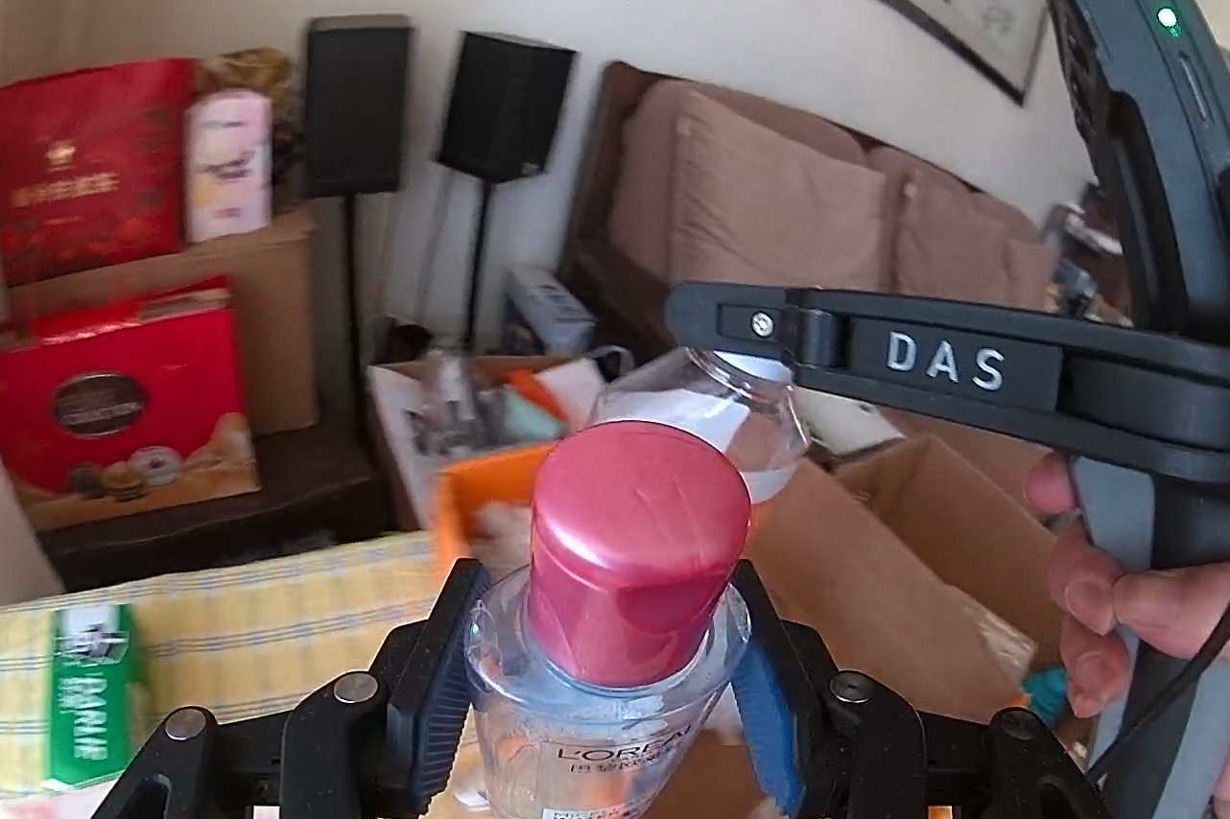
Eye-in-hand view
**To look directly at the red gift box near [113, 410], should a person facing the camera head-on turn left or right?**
Right

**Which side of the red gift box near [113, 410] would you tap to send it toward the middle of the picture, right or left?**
Left

